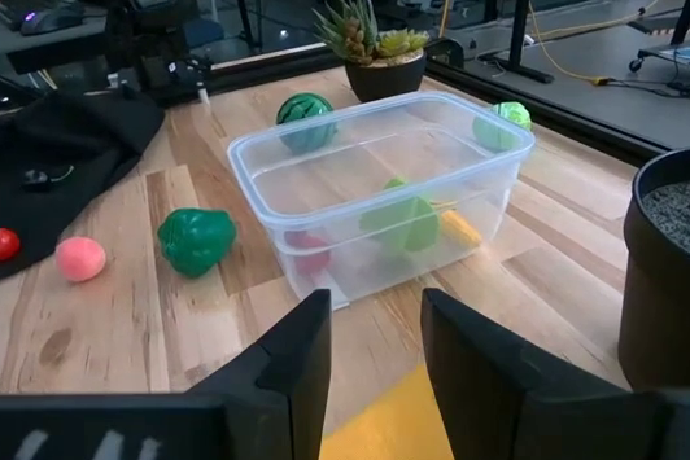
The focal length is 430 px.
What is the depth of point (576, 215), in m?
0.328
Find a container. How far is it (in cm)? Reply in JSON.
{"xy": [378, 205], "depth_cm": 21.5}
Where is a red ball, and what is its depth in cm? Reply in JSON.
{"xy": [0, 241], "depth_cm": 33.9}
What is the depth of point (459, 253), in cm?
28.8
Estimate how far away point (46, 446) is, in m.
0.037
